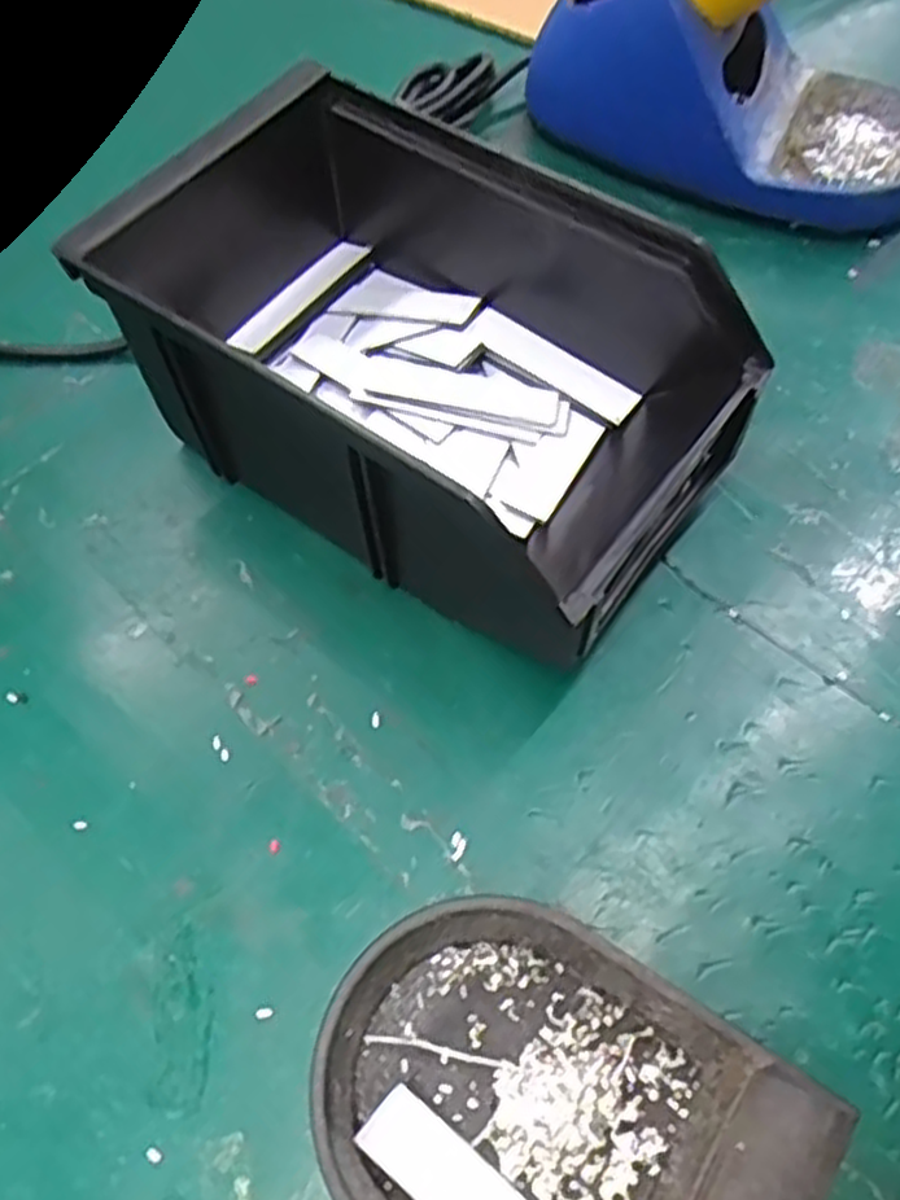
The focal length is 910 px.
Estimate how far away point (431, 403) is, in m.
0.238
